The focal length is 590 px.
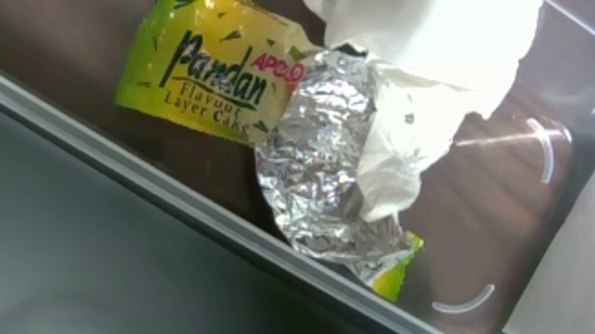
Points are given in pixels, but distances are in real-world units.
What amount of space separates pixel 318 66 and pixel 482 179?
10.3cm

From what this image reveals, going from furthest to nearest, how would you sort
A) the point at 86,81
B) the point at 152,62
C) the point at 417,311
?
the point at 417,311
the point at 86,81
the point at 152,62

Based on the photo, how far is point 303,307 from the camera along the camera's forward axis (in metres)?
0.262

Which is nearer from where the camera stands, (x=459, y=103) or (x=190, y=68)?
(x=190, y=68)

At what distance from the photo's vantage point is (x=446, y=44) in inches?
9.06

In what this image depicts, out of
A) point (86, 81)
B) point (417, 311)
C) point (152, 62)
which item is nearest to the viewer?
point (152, 62)

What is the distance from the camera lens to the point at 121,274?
238 mm

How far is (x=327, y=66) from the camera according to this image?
9.33 inches

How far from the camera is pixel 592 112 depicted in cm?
29.8

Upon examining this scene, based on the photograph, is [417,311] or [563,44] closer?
[563,44]

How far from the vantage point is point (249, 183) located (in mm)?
256

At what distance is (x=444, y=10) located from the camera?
0.700ft

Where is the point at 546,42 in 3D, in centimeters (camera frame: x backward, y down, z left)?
(-26.2, -5.1, -10.0)

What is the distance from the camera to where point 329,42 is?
0.235 meters

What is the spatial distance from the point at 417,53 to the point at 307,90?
0.043m

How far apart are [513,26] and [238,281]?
0.476 ft

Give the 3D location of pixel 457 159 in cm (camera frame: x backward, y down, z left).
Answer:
(-28.5, -0.4, -7.1)

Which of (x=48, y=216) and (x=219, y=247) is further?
(x=219, y=247)

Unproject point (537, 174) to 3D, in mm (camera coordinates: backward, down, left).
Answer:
(-297, 3, -110)

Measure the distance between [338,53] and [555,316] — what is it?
0.140 m

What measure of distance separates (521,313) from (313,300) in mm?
93

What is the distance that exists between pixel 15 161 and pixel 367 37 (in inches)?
5.76

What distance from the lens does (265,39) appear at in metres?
0.227
